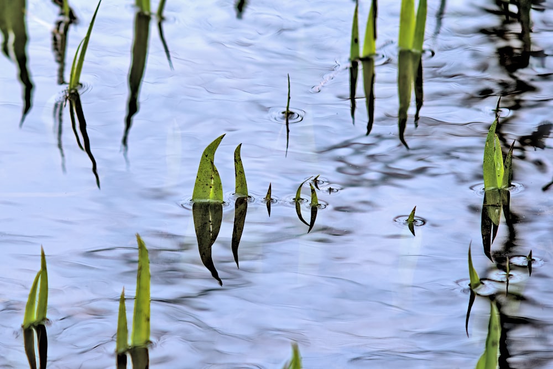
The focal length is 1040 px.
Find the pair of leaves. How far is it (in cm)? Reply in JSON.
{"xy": [139, 306], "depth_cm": 140.5}
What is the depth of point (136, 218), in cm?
170.9
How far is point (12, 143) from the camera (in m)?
1.876
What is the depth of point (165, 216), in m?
1.721
